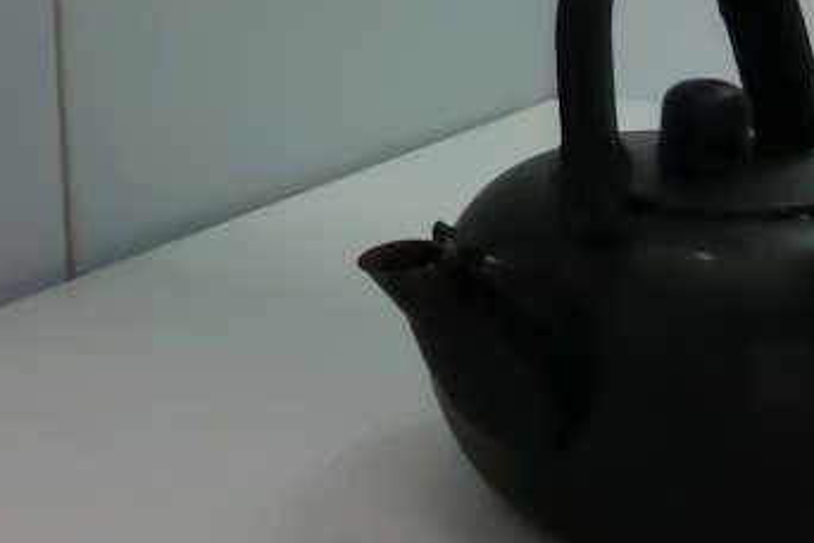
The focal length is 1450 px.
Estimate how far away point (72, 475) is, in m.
0.402
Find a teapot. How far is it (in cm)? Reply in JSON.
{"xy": [700, 332], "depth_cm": 31.4}
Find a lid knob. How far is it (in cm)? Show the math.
Location: (708, 122)
Edge pixels: (705, 79), (705, 177)
Size in pixels = 177 - 79 = 98 px
Actual size ≈ 2.4 cm
Distance = focal length * actual size / size in pixels = 1450 * 2.4 / 98 = 35.5 cm
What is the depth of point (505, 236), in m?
0.348
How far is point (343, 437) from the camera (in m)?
0.420
